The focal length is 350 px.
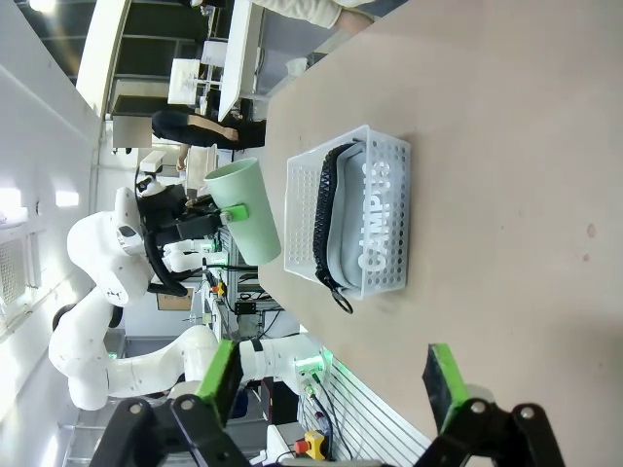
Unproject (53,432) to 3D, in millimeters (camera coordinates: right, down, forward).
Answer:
(-2621, 1943, 2488)

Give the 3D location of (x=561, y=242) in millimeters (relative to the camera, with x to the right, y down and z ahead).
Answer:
(212, 2, 247)

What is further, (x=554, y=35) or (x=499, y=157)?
(x=499, y=157)

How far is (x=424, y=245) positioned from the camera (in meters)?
0.416

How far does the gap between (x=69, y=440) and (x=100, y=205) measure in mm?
3608

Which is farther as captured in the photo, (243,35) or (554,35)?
(243,35)

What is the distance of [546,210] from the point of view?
0.857 ft

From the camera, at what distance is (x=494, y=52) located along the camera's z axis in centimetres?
29.9

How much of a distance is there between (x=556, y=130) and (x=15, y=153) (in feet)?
11.134

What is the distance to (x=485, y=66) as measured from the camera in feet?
1.029

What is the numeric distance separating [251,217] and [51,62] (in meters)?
3.771

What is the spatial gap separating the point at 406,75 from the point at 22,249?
334.4 centimetres

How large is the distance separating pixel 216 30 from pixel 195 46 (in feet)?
1.820

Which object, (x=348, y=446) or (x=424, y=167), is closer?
(x=424, y=167)

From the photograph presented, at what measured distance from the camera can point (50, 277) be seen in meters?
3.004

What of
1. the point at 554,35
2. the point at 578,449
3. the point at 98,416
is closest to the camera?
the point at 578,449

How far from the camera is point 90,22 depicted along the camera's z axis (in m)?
4.540

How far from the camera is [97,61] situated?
4720 mm

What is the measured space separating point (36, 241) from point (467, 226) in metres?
3.527

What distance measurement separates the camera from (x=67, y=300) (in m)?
3.514

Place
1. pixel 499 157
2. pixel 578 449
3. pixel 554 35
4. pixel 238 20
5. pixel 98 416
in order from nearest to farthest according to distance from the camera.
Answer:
pixel 578 449, pixel 554 35, pixel 499 157, pixel 238 20, pixel 98 416

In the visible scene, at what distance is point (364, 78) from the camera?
53.8 centimetres

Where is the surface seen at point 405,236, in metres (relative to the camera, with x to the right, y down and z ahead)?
(0.120, -0.005, 0.441)
